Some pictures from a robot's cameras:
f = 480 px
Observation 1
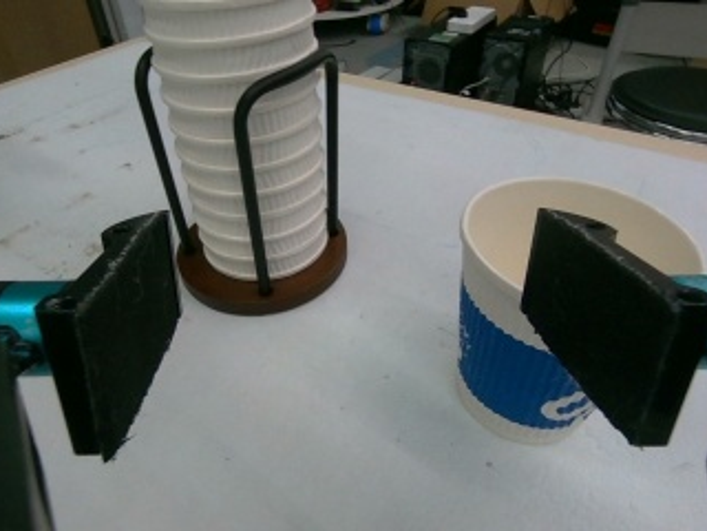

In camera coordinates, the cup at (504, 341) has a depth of seven inches.
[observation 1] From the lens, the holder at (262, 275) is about ten inches away.
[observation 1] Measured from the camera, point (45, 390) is nine inches away.
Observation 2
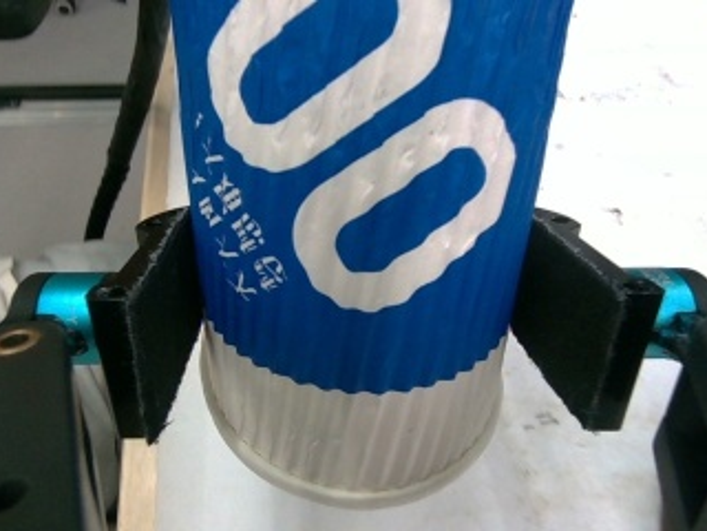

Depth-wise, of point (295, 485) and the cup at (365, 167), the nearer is the cup at (365, 167).
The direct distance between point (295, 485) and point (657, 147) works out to fourteen inches.
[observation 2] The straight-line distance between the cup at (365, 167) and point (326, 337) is one inch.
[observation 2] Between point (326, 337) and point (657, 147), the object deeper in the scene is point (657, 147).
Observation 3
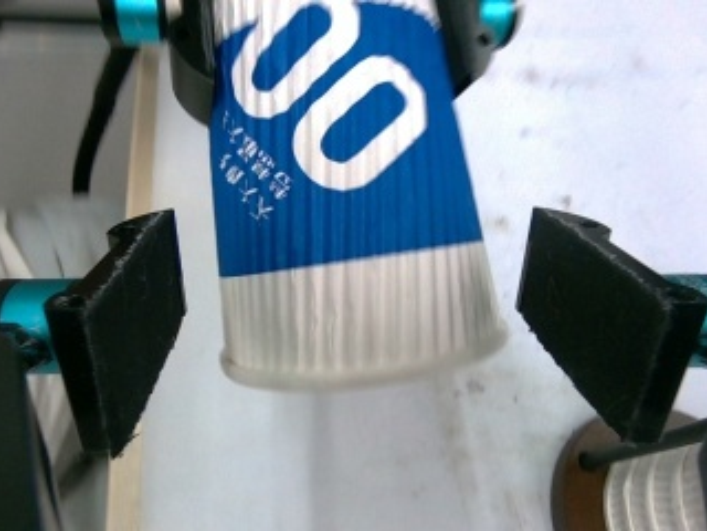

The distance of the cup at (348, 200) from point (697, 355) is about three inches.
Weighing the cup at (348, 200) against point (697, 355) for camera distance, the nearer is point (697, 355).
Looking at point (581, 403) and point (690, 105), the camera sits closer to point (581, 403).
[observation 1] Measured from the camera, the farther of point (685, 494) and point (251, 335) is point (251, 335).
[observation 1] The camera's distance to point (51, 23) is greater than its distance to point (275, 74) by sixty inches.
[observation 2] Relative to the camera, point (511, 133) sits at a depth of three inches.
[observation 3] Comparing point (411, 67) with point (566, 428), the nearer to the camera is point (411, 67).
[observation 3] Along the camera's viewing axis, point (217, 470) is eight inches out.
